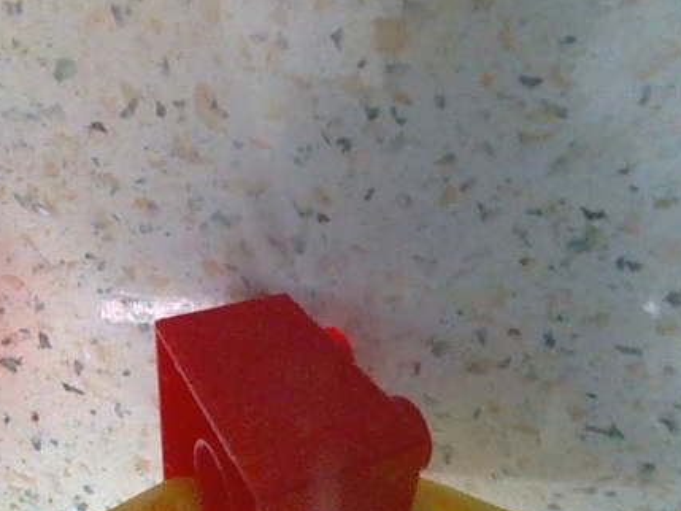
The distance from the camera to the spot at column 311, row 65 is 7.5 cm.
The vector from the spot at column 321, row 81 to the spot at column 311, row 65 has a length of 0.2 cm.
The 3D distance between the spot at column 272, row 49 and the spot at column 443, row 487 comes to 6.1 cm.
The distance separating the spot at column 384, row 76 and the spot at column 388, row 484 is roughly 4.6 cm.
Relative to the camera, the spot at column 321, row 81 sits at a depth of 7.5 cm.
Checking the spot at column 443, row 487 against the spot at column 388, row 484, the one with less depth is the spot at column 388, row 484.
Relative to the camera, the spot at column 94, row 173 sits at a depth of 8.5 cm.
